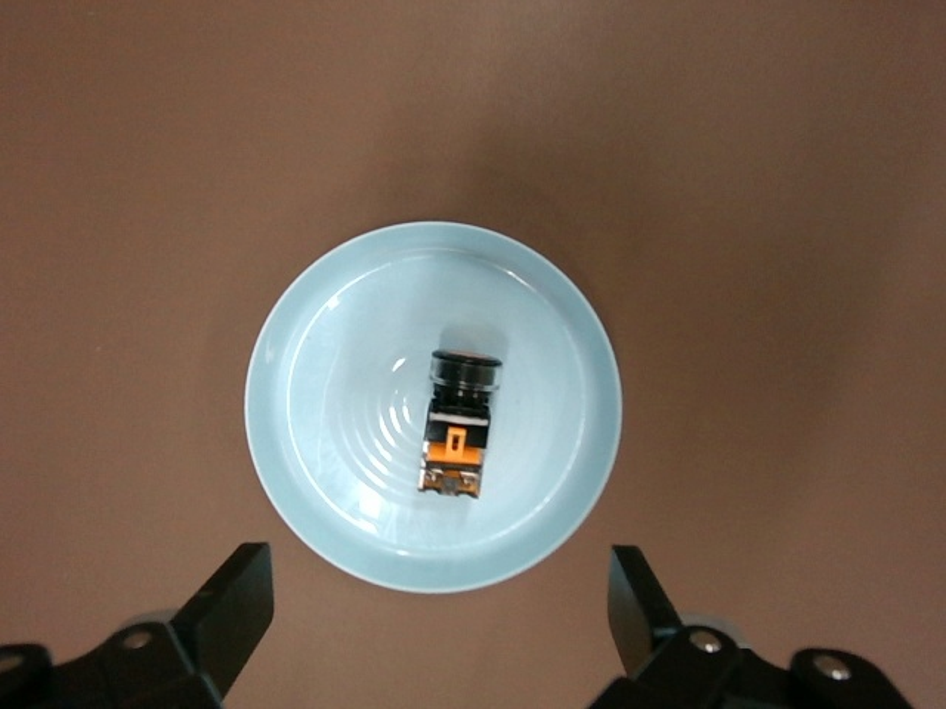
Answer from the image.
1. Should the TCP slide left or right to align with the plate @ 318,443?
left
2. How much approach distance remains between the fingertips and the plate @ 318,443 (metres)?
roughly 0.132 metres
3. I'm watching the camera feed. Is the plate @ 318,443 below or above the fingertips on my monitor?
above
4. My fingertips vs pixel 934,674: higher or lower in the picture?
higher
